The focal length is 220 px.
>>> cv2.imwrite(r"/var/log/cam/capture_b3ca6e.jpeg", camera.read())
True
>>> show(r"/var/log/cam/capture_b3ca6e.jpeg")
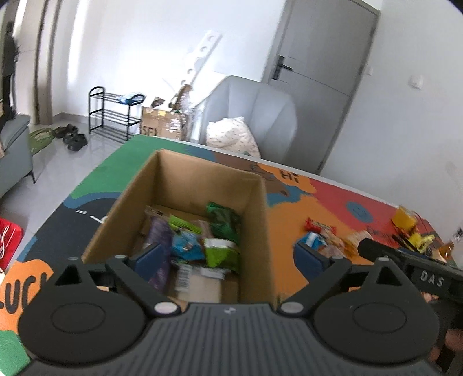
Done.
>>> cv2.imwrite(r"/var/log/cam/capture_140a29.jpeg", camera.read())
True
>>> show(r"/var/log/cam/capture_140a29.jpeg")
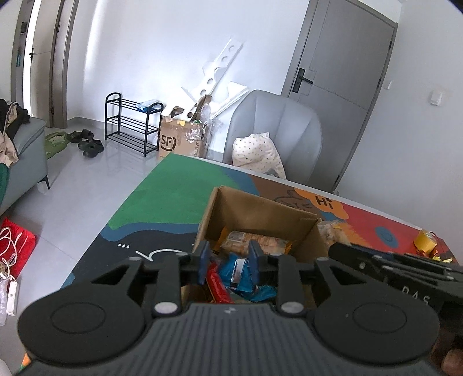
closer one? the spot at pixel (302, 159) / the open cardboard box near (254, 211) I'd say the open cardboard box near (254, 211).
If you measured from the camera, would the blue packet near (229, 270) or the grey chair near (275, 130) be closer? The blue packet is nearer the lens.
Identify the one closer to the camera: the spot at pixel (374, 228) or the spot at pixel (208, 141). The spot at pixel (374, 228) is closest.
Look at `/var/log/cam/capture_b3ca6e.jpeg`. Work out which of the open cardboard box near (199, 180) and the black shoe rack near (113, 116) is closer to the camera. The open cardboard box.
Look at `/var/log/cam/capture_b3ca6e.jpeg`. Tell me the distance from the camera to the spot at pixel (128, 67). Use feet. The spot at pixel (128, 67) sits about 5.7 feet away.
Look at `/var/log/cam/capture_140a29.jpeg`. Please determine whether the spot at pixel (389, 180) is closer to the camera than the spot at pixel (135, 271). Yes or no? No.
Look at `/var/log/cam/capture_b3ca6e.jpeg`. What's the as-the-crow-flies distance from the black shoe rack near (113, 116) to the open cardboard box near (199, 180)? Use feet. Around 7.4 feet, point to point.
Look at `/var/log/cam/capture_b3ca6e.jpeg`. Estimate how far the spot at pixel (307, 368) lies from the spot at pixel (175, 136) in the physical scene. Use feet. I get 6.2 feet.
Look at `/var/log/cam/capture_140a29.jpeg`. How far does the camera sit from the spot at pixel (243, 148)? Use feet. That's 3.2 feet.
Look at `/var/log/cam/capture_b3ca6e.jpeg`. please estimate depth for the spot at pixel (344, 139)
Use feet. About 5.8 feet.
